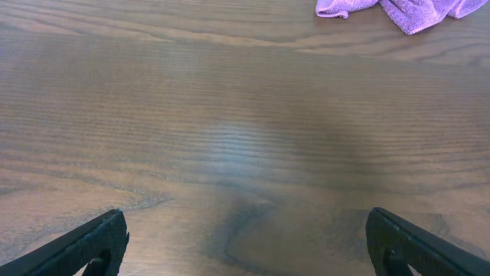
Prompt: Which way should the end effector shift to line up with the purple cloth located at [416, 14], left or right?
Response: Right

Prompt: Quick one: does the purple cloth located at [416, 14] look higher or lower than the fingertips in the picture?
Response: Higher

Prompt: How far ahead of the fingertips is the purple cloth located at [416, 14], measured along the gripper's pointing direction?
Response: 0.275 m

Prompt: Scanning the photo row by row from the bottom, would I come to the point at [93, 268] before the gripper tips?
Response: Yes

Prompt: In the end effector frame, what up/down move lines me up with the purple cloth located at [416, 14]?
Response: Up by 0.082 m

